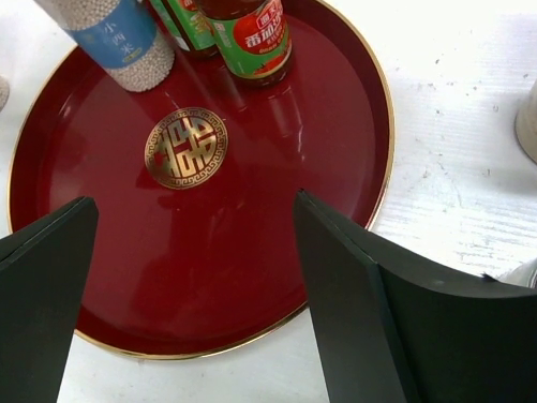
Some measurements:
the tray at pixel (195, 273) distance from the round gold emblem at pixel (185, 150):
0.095 m
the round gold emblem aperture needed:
0.069 m
